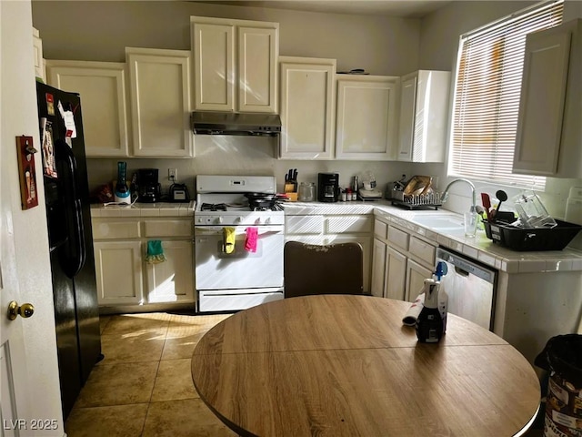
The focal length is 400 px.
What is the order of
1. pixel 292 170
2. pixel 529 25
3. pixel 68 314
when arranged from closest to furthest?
pixel 68 314
pixel 529 25
pixel 292 170

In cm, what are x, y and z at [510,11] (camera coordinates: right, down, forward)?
(151, -143, 277)

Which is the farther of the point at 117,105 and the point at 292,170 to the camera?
the point at 292,170

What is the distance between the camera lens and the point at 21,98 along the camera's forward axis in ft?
4.56

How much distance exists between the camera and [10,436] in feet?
3.83

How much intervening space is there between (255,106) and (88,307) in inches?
81.9

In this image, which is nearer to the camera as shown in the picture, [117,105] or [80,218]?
[80,218]

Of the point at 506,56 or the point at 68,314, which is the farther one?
the point at 506,56

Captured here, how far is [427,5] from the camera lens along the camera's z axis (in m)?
3.62

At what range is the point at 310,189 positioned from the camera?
13.1 ft

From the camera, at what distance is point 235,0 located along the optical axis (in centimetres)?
360

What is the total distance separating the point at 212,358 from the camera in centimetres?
128

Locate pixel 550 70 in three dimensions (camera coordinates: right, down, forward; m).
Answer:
(1.34, -0.76, 2.08)

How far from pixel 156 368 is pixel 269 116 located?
7.24 feet

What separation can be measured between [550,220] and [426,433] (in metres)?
1.73

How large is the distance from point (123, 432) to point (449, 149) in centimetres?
317

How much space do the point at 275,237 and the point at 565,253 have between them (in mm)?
2077

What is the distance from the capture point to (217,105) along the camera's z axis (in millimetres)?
3471

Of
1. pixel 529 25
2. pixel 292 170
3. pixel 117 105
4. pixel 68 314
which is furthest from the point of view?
pixel 292 170

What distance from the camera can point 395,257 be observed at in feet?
10.7

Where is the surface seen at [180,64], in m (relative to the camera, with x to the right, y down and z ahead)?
(-0.93, -1.29, 3.38)

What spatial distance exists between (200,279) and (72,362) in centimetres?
132

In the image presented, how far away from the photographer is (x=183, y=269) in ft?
11.3
